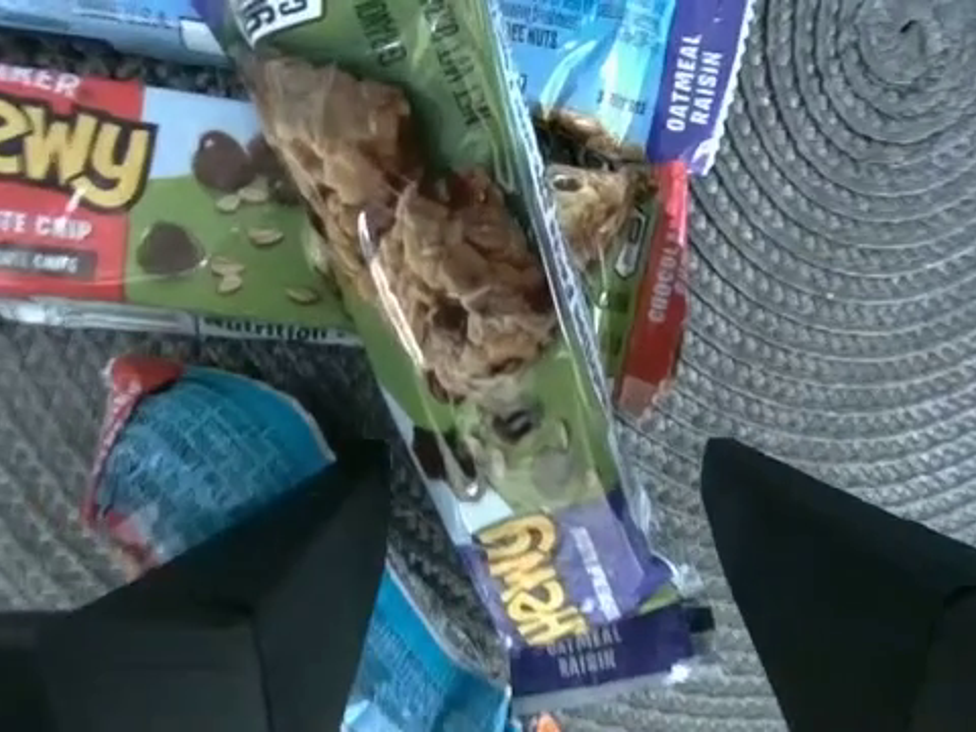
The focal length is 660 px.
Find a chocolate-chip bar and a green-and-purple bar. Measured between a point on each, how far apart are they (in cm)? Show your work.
Chocolate-chip bar: at (47, 194), depth ≈ 7.8 cm
Green-and-purple bar: at (464, 346), depth ≈ 8.0 cm
Gap across the image ≈ 5.3 cm
Depth gap = 8.0 − 7.8 = 0.2 cm
Straight-line distance = √(gap across the image² + depth gap²) = √(5.3² + 0.2²) = 5.3 cm
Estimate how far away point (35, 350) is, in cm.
9.7
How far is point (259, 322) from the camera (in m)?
0.088
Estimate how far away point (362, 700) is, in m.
0.100
